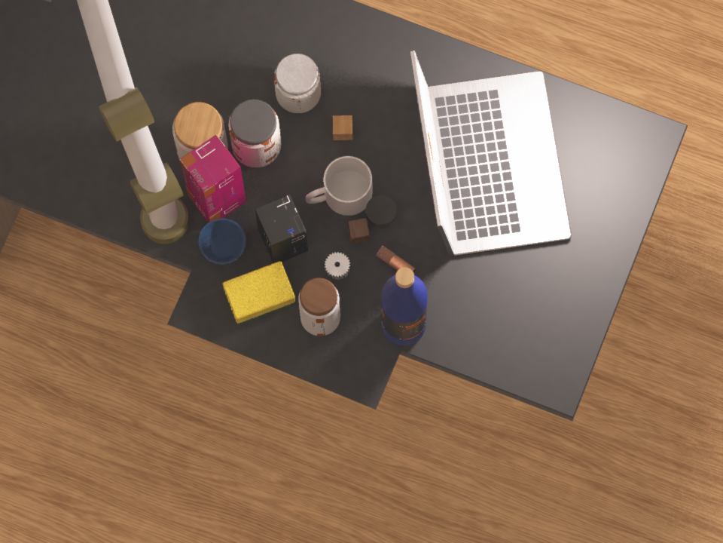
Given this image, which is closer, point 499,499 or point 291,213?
point 291,213

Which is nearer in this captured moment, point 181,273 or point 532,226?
point 532,226

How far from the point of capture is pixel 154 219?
4.777m

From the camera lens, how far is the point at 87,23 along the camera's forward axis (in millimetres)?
4570

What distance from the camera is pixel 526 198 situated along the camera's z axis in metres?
4.852

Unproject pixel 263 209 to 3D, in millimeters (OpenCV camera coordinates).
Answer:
(-165, -105, 4733)

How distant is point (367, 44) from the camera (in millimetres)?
4945

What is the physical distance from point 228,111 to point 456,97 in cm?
40.0

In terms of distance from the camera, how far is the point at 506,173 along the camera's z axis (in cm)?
486.4

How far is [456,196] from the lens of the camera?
4853mm

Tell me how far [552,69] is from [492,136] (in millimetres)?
978

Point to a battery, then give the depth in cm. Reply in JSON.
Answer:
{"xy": [393, 259], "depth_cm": 481.2}

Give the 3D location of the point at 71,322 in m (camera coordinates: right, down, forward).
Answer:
(-0.589, 0.103, 5.688)

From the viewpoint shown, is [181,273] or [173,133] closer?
[173,133]

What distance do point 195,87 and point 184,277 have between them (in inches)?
33.77

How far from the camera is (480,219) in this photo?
484.1cm

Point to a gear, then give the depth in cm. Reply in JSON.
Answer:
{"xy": [339, 270], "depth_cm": 480.5}

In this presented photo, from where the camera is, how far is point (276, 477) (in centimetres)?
559.7

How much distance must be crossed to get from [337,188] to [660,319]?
1.066 m
